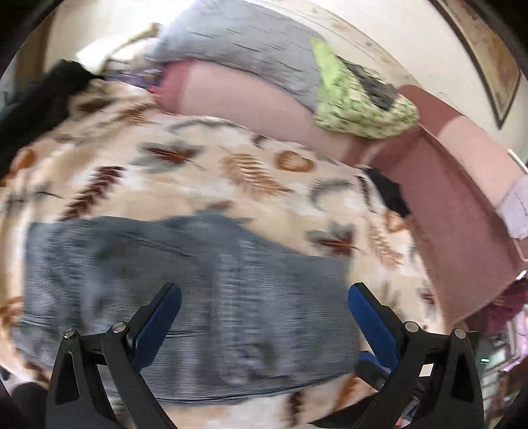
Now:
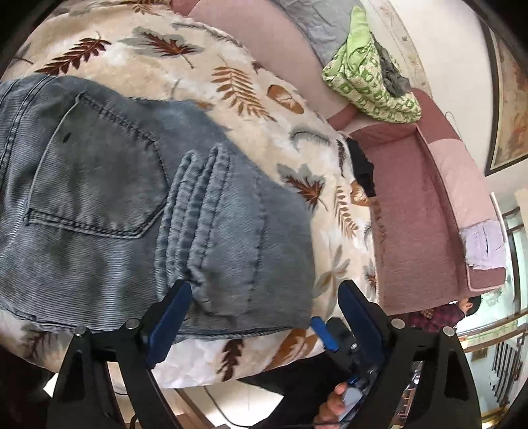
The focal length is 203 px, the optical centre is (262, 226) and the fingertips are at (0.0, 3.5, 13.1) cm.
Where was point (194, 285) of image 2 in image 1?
[249, 359]
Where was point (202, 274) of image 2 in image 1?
[254, 349]
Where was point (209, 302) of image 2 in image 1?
[264, 368]
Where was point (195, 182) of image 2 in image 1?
[234, 280]
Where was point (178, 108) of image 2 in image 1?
[203, 219]
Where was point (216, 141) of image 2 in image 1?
[242, 239]
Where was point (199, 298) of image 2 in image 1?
[255, 366]
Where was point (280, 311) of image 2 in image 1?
[330, 362]
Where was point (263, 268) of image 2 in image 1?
[305, 333]
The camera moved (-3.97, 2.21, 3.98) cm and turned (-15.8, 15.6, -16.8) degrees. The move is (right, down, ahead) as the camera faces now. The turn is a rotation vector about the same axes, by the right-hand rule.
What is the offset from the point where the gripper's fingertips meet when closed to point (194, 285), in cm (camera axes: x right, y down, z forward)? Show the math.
Match in image 1: (249, 359)
Lens distortion: too large to triangulate
Depth ≈ 15.5 cm
Right of the camera ≈ -5.7 cm
Down from the camera ≈ 4.8 cm
Offset = (right, down, depth) - fingertips = (-5.7, 4.8, 15.5) - (0.0, 3.5, 13.1) = (-5.7, 1.3, 2.4) cm
Is that point where the fingertips would close? no
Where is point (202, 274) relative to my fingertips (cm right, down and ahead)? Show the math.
Match in image 1: (254, 349)
Lens distortion: too large to triangulate
Depth ≈ 15.9 cm
Right of the camera ≈ -5.0 cm
Down from the camera ≈ 3.9 cm
Offset = (right, down, depth) - fingertips = (-5.0, 3.9, 15.9) - (0.0, 3.5, 13.1) = (-5.0, 0.4, 2.8) cm
Is that point where the fingertips would close? no
